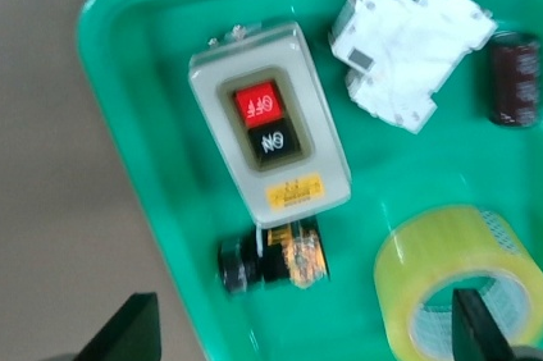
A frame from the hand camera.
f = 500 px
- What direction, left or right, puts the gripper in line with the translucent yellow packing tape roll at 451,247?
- right
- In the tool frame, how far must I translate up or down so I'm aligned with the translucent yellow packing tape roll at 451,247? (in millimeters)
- 34 millimeters down
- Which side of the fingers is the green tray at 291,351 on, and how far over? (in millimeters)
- 27 millimeters to the left
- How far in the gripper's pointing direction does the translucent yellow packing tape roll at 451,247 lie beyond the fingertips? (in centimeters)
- approximately 14.1 centimeters
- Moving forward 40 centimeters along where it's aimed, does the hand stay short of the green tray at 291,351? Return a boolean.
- false
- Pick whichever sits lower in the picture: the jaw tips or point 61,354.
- point 61,354
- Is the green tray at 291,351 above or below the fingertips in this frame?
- below
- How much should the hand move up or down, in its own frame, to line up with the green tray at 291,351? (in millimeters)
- 139 millimeters down
